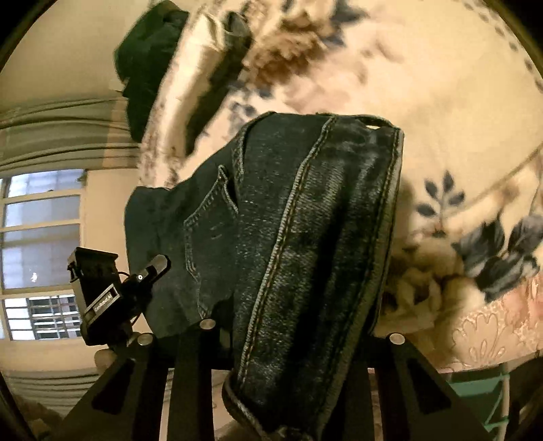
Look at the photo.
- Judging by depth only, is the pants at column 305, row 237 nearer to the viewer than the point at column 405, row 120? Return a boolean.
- True
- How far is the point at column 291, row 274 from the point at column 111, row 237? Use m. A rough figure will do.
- 1.88 m
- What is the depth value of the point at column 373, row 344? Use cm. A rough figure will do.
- 7 cm
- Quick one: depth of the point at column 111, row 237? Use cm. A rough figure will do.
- 137 cm
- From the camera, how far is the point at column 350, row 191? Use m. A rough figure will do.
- 0.07 m
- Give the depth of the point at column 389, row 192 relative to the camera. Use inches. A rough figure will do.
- 3 in
